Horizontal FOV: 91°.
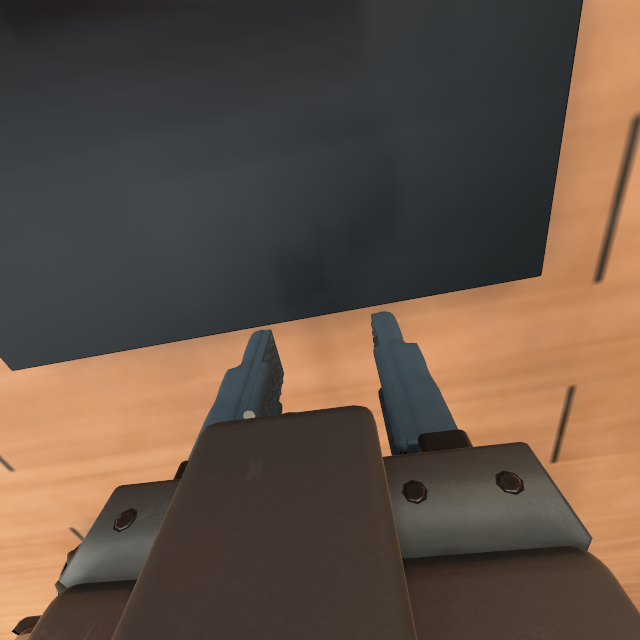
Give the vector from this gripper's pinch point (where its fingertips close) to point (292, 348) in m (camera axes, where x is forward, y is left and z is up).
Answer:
(0.165, 0.031, -0.017)

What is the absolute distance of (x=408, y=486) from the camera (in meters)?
0.062

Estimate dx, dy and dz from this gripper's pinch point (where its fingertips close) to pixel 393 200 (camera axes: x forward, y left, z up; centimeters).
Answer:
(6.9, -5.0, 9.9)

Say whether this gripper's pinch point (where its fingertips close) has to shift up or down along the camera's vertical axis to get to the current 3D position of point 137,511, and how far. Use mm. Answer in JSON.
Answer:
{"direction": "down", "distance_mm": 29}

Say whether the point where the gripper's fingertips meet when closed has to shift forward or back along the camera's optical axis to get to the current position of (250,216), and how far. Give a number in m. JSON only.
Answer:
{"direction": "forward", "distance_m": 0.073}

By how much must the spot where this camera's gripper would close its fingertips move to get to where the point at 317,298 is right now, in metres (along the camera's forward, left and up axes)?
(0.106, 0.005, 0.030)

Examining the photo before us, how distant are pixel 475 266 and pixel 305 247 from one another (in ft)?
0.448

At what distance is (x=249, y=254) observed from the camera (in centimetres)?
24.4

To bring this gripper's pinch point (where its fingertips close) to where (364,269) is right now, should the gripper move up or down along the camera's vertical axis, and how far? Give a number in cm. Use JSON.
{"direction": "up", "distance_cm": 5.3}

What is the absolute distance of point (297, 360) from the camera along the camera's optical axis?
33.0 cm

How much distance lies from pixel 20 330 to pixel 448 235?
1.205 feet

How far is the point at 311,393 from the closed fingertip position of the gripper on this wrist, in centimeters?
20.7

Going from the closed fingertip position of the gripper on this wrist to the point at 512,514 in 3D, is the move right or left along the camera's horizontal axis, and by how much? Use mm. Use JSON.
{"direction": "right", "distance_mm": 31}

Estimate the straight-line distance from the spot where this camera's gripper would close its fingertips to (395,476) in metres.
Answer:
0.096

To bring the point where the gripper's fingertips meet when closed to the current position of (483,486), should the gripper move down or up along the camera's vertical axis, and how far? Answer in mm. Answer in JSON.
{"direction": "down", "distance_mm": 19}

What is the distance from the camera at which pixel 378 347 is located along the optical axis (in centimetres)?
12.4

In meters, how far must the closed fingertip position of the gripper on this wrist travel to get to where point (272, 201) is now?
0.125

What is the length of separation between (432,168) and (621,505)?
0.582 meters

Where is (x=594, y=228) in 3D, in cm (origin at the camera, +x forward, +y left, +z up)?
(26.9, -23.4, 7.8)

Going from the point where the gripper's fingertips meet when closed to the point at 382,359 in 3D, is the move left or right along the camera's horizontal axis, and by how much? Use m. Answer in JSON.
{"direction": "right", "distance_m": 0.021}
